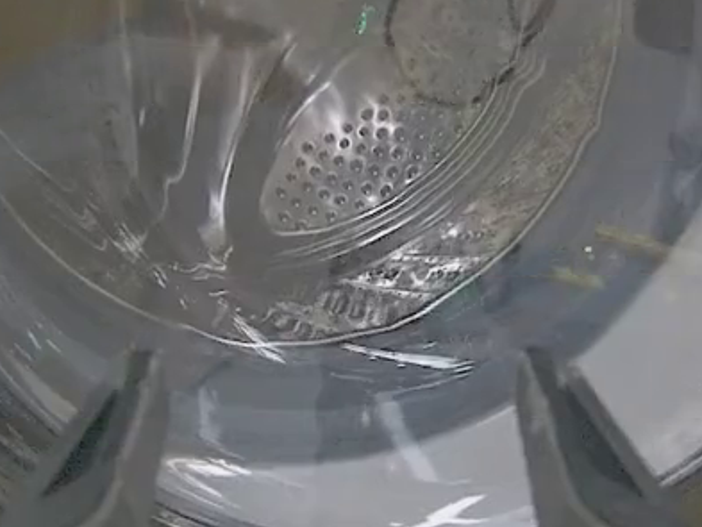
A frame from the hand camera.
Is it the spot at <111, 170> or the spot at <661, 333> that's farther from the camera? The spot at <661, 333>.
which one is more distant the spot at <56, 104> or the spot at <368, 379> The spot at <368, 379>.
So how far is the spot at <533, 188> from the spot at <661, 333>? No need to be exact. 9 cm.
Distance of the spot at <470, 154> relative to the spot at <111, 170>? No need to be exact. 14 cm.
Quick one: depth of the spot at <688, 159>? No need to be exact. 37 cm.
